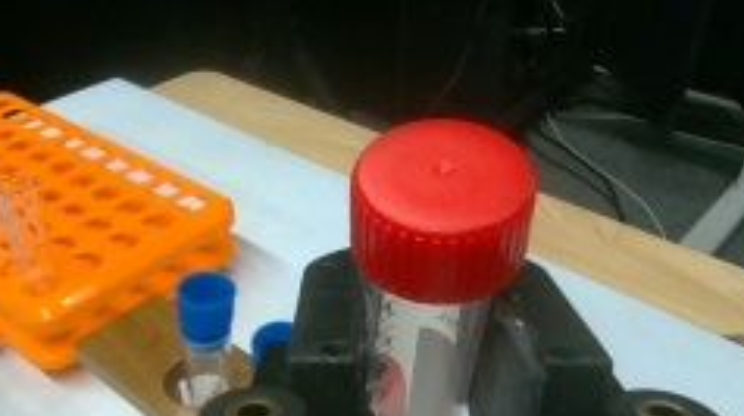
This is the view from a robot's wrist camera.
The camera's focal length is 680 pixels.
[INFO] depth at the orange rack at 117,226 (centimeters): 35
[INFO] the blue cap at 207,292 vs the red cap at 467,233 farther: blue cap
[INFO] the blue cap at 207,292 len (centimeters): 2
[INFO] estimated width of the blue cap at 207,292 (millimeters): 14
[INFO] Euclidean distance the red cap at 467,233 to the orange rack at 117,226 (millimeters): 308
